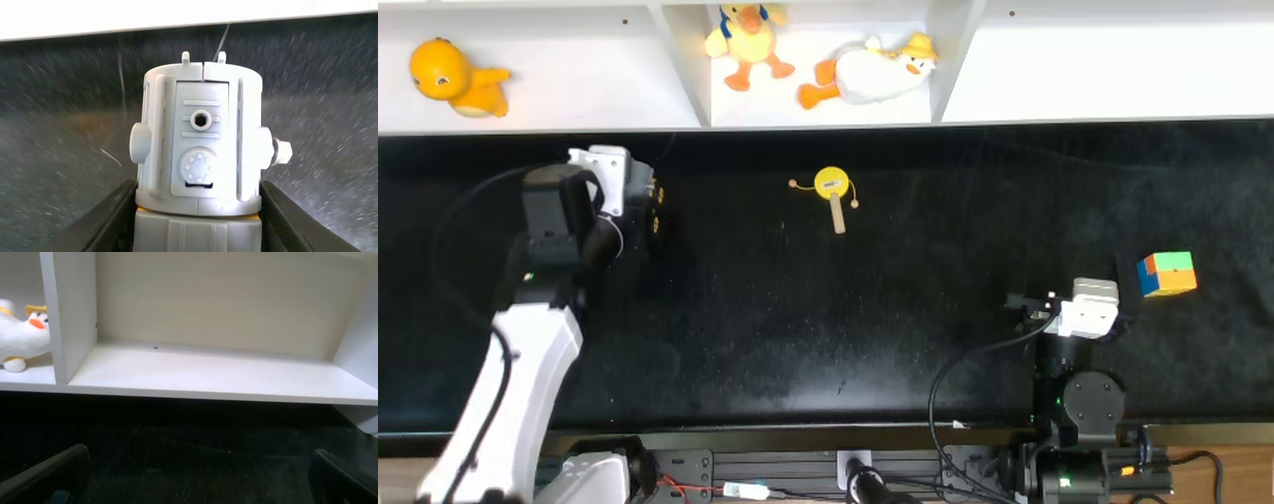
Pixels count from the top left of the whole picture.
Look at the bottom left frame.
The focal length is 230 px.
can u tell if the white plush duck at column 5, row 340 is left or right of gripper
left
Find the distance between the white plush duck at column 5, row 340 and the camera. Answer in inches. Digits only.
11.5
